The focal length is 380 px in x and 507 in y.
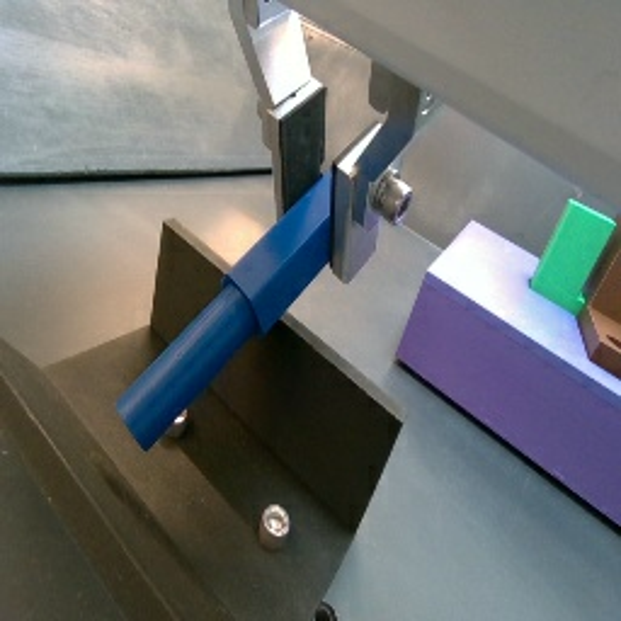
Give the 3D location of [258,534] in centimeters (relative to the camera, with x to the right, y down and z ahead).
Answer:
(-1.5, 5.7, 12.8)

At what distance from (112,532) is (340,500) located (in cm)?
8.5

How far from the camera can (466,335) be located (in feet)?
0.75

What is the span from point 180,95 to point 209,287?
28.0 cm

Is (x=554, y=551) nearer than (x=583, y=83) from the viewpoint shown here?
No

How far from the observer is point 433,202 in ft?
1.68

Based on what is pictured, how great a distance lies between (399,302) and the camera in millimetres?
336

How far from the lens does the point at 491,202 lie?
1.588 ft

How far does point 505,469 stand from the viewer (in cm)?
21.6

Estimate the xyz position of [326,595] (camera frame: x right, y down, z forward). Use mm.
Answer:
(8, 74, 129)

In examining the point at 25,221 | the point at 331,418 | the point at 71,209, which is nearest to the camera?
the point at 331,418

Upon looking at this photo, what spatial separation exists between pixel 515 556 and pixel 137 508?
6.43 inches

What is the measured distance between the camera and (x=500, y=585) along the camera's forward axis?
0.517ft

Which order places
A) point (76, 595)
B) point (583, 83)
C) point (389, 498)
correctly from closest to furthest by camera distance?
point (583, 83) → point (76, 595) → point (389, 498)

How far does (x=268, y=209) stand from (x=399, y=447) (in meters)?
0.24

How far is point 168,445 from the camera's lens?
14.1 centimetres

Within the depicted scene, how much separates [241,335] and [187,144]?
0.29m

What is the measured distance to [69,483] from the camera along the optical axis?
0.280 feet

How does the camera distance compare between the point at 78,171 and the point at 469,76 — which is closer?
the point at 469,76

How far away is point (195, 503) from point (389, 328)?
7.74 inches

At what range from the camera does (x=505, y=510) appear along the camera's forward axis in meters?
0.19

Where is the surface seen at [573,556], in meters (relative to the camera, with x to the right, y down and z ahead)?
(0.133, 0.091, 0.185)

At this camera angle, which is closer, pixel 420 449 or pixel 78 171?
pixel 420 449
